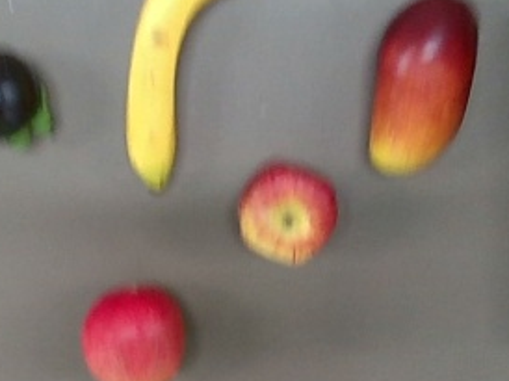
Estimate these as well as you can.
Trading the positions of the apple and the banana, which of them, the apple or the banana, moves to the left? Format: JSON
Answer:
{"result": "the apple"}
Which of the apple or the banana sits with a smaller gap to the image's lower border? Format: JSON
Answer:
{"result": "the apple"}
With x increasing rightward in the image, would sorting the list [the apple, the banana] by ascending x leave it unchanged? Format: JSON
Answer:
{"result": "no"}
